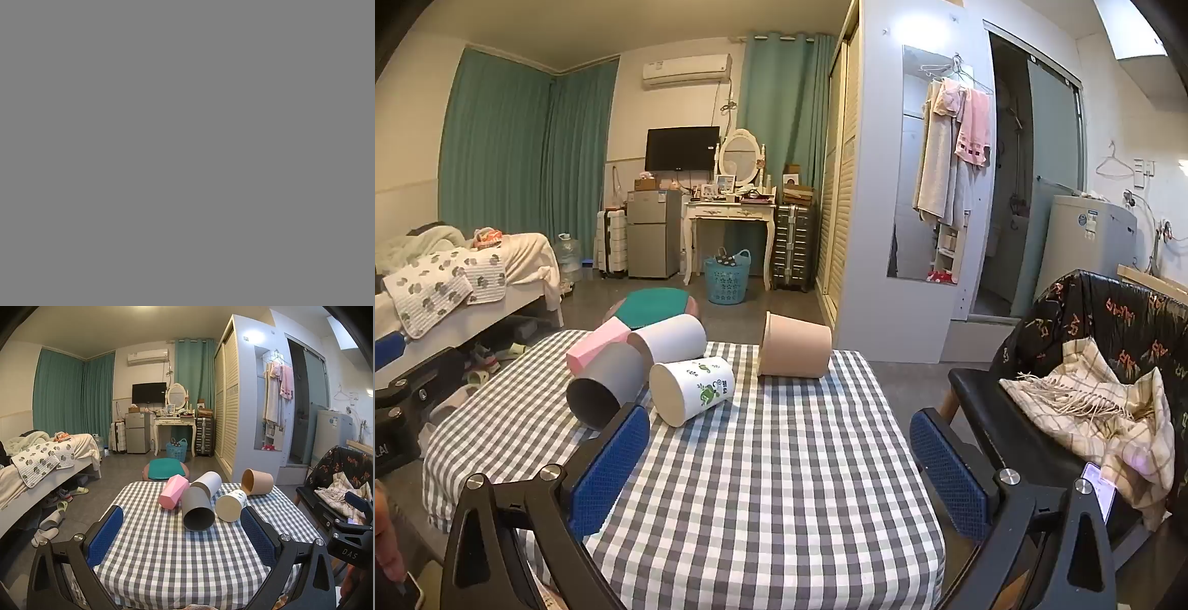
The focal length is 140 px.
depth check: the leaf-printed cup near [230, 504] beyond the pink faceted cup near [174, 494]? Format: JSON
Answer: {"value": false}
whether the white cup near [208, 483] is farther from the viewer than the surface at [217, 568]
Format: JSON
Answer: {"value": true}
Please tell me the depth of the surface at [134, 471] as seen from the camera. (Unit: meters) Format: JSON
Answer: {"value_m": 1.951}
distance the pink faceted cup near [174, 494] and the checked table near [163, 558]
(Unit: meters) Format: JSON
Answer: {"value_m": 0.175}
